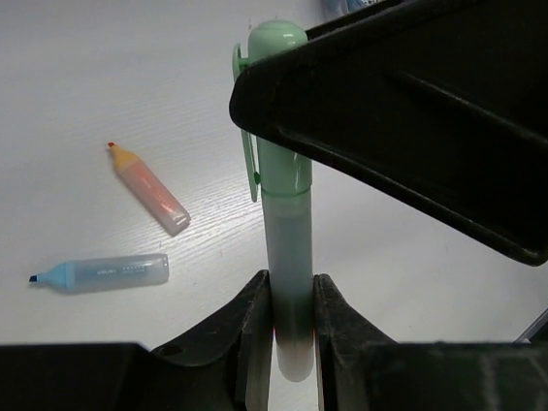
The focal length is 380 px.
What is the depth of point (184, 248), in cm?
35.0
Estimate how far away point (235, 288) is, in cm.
35.6
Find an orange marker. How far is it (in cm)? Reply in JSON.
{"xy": [146, 189], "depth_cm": 34.2}
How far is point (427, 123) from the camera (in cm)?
7.8
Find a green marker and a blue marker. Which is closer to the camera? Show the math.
Green marker: at (285, 194), depth ≈ 10.3 cm
Blue marker: at (104, 272), depth ≈ 30.7 cm
Depths: 10.3 < 30.7
Closer: green marker
